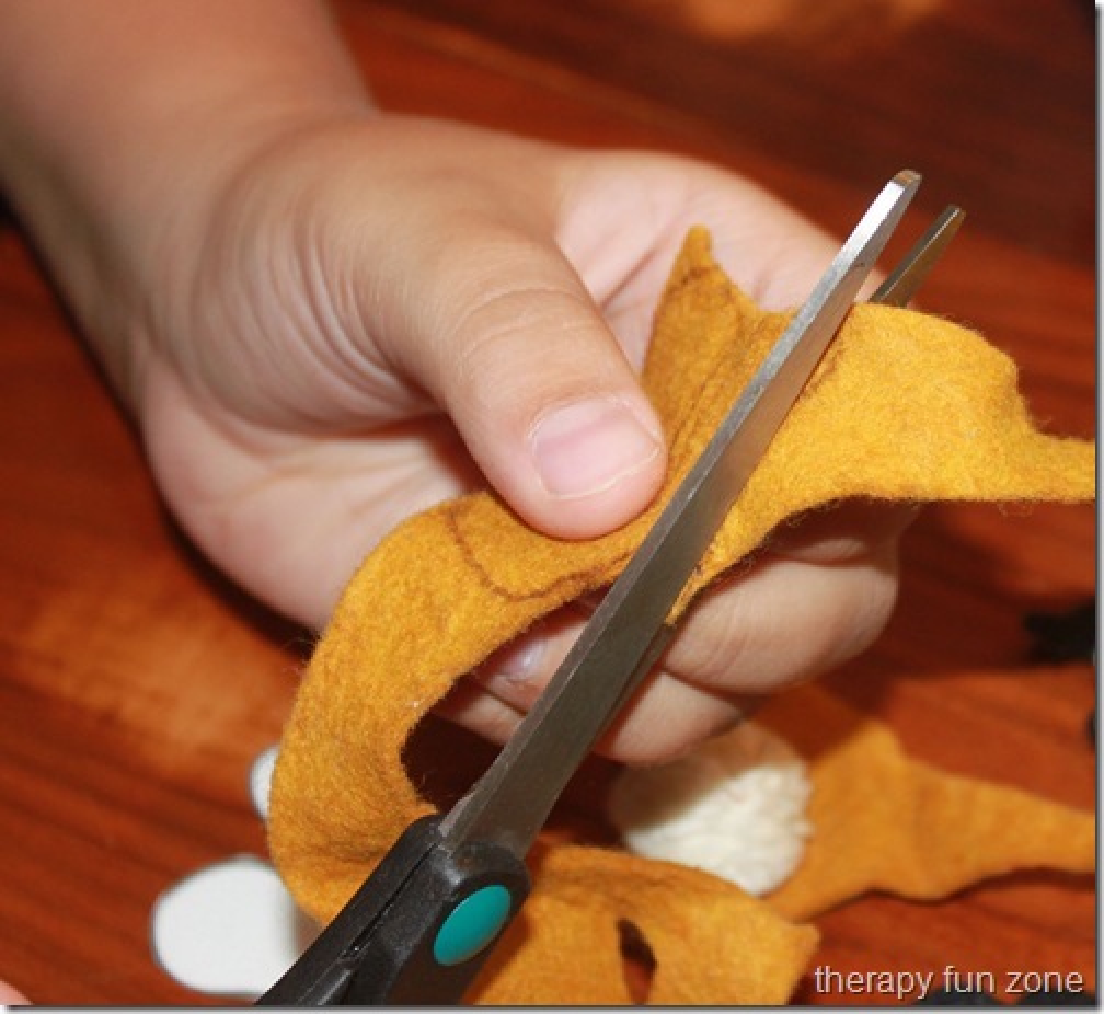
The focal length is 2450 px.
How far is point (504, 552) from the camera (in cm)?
27.3
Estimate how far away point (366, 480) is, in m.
0.368
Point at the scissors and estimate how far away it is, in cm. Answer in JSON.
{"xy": [588, 690], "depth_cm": 25.9}
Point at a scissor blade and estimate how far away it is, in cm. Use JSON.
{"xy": [664, 566], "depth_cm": 25.8}
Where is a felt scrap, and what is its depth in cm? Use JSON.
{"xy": [520, 572], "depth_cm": 26.9}
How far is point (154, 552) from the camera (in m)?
0.365
